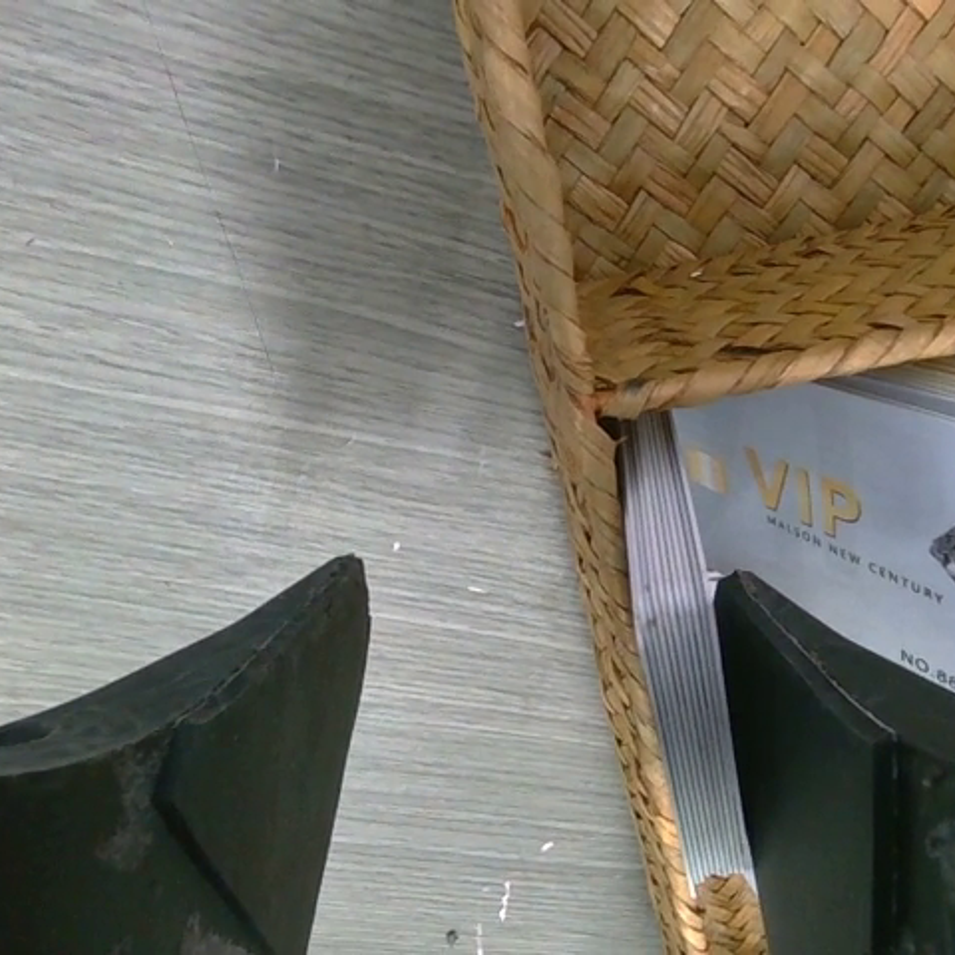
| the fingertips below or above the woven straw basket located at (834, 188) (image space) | Below. |
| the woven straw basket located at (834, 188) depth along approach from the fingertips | 0.071 m. |
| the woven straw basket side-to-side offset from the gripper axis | 0.058 m to the right. |
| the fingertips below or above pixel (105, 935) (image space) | Above. |
